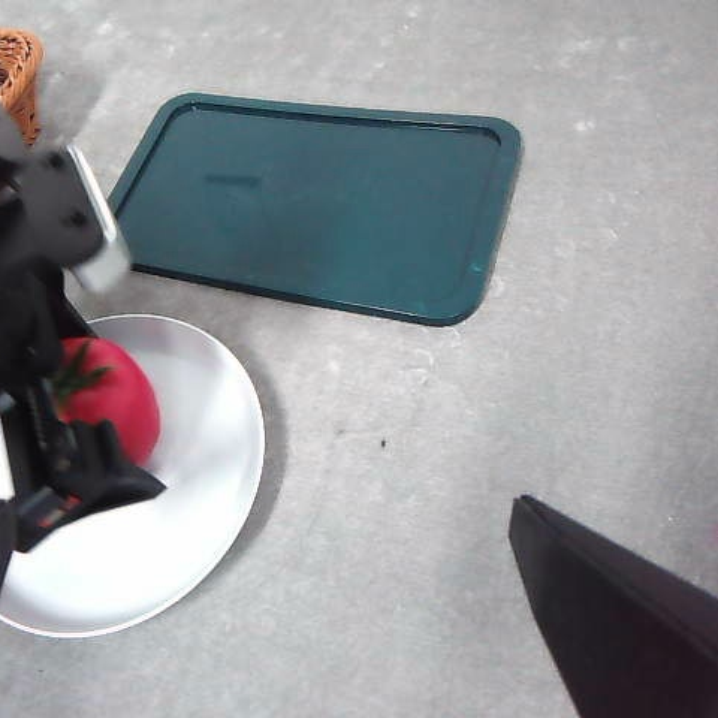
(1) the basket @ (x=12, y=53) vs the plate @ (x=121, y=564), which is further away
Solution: the basket
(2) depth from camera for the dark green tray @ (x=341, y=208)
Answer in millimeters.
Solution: 447 mm
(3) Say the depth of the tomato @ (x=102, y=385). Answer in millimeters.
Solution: 322 mm
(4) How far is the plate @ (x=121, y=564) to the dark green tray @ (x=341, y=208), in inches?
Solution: 10 in
